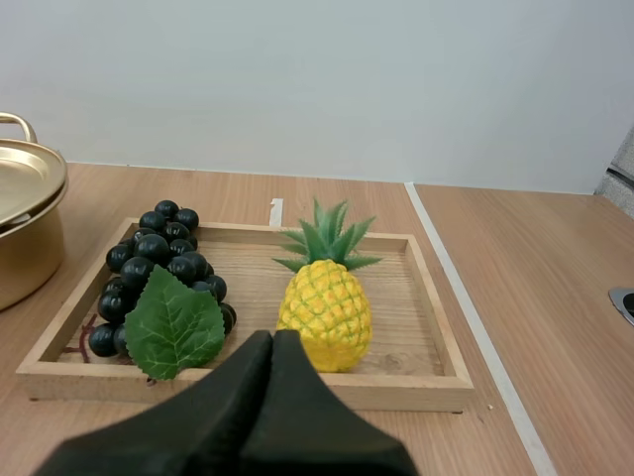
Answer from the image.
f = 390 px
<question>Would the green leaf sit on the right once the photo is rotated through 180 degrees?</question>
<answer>Yes.</answer>
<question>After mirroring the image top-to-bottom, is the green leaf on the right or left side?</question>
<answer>Left.</answer>
